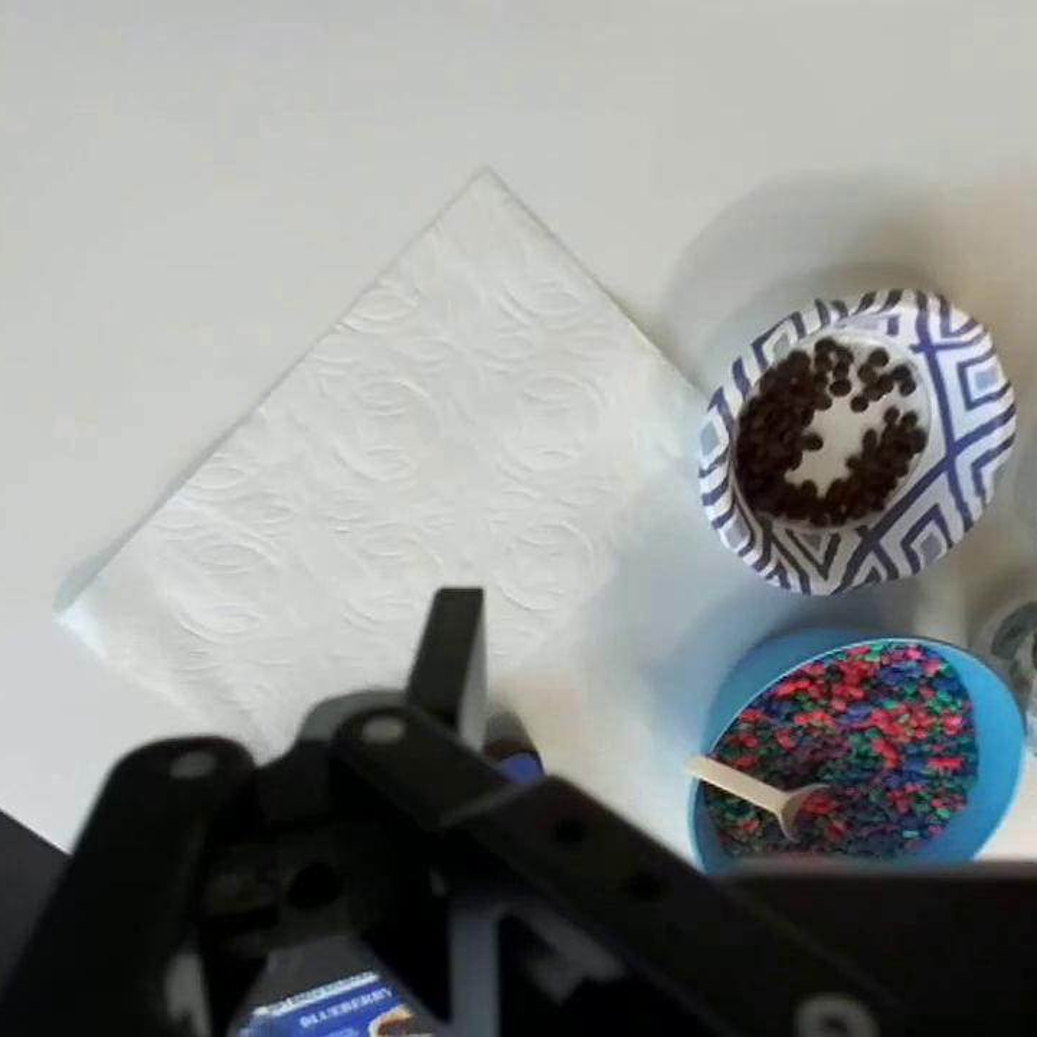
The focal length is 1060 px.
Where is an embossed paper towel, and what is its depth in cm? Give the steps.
Location: (440, 463)
Opposite edges: (217, 718), (613, 303)
Apparent size = √((613 - 217)² + (718 - 303)²) = 574 px
True size ≈ 27.5 cm
Depth = focal length · true size / apparent size = 1060 · 27.5 / 574 = 50.8 cm
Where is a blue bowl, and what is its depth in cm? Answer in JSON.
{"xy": [792, 650], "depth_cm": 51.4}
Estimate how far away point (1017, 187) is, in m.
0.478
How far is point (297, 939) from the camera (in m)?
0.114
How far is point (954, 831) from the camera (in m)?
0.556
